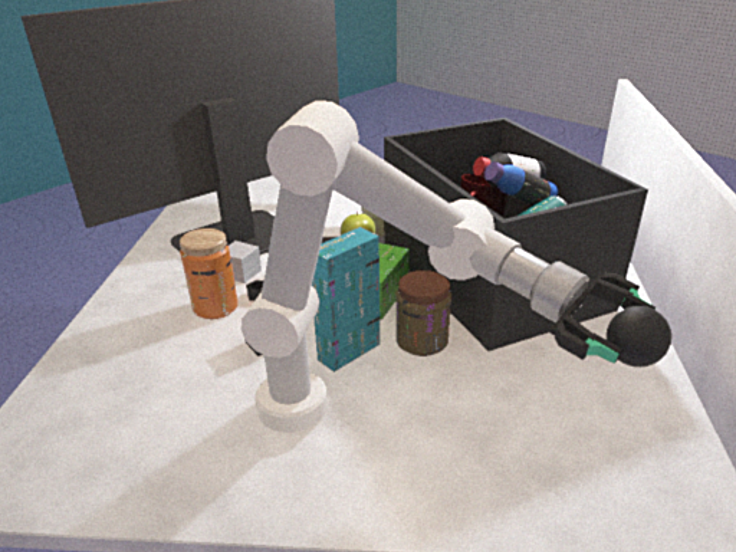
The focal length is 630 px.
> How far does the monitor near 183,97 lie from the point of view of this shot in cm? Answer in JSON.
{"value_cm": 110.2}
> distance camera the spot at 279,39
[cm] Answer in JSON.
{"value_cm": 116.9}
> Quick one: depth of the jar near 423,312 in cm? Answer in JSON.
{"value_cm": 90.8}
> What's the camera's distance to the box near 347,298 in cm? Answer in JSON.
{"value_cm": 88.6}
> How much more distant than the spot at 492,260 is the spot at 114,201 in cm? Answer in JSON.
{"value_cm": 36.1}
